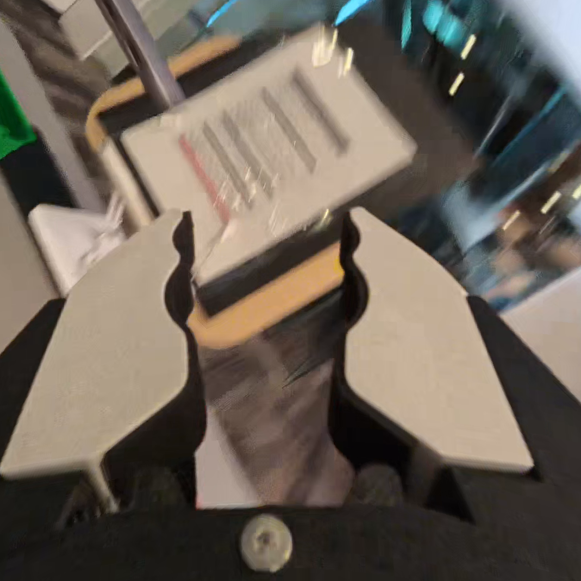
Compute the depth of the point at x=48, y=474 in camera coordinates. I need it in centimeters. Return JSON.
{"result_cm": 6.3}
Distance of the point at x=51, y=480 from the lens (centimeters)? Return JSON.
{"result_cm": 6.3}
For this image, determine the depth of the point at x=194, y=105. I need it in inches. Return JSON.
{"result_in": 19.9}
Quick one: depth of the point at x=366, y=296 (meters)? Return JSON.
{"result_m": 0.096}
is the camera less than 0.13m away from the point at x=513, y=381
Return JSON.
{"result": true}
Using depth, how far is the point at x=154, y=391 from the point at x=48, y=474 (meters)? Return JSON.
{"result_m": 0.018}
